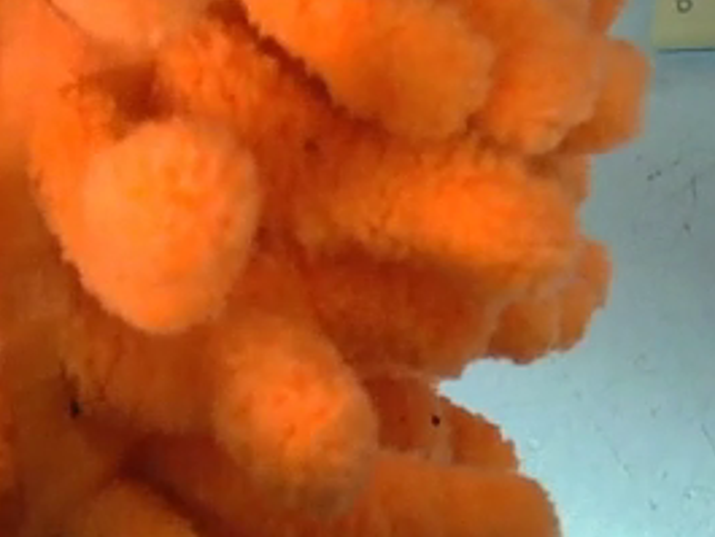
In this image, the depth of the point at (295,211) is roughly 79 mm.
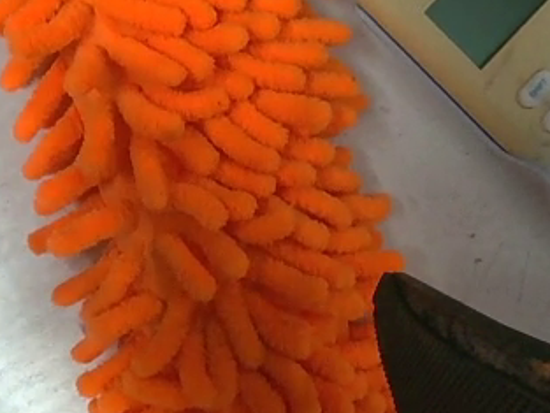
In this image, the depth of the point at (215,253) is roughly 169 mm.
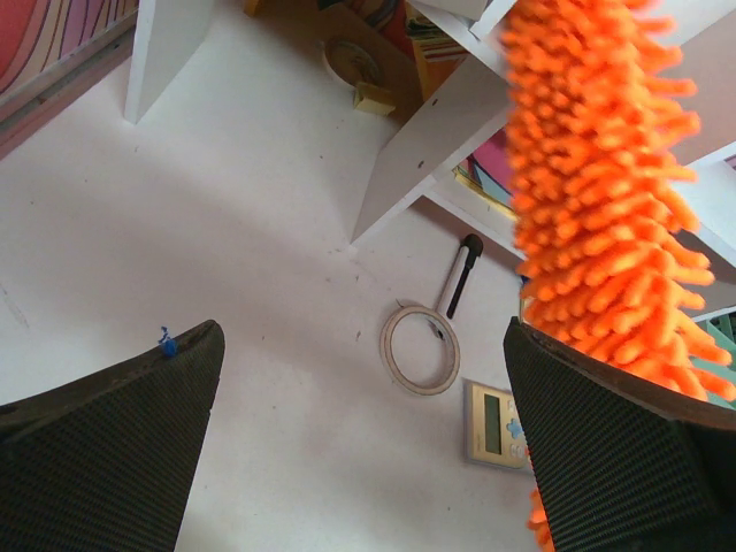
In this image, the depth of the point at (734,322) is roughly 714 mm.
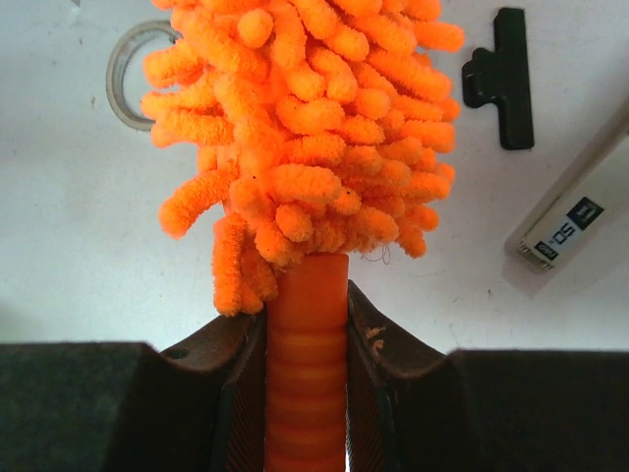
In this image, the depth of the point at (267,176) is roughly 97 mm.
